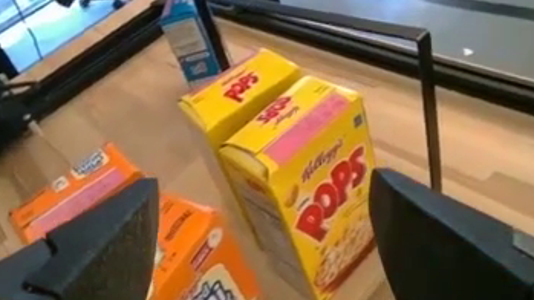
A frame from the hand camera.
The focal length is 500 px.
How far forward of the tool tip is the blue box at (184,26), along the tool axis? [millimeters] 439
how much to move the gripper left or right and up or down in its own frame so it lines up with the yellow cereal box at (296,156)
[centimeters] 3.0 right and 5.8 down
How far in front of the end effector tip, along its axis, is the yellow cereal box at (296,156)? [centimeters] 13.2
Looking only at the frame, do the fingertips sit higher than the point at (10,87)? no
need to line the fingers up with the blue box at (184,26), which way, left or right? left
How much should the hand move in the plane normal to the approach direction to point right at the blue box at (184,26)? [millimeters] 46 left and 55 down
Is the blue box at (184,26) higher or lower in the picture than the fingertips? higher
